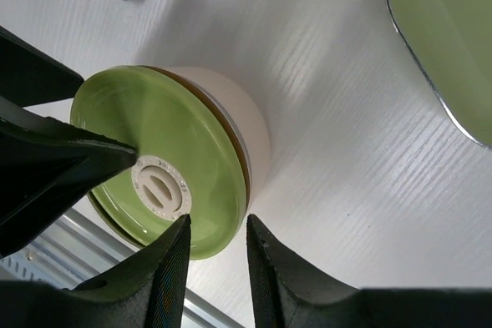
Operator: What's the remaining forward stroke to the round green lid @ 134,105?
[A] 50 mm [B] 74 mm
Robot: [A]
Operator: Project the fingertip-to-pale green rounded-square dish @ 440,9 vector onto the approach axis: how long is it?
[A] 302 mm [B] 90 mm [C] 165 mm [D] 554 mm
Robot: [B]
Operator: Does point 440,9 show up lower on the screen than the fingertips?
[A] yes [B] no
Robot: [B]
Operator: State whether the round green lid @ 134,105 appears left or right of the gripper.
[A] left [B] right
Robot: [A]
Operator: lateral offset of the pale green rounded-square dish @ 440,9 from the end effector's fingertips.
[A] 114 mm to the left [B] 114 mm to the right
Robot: [B]
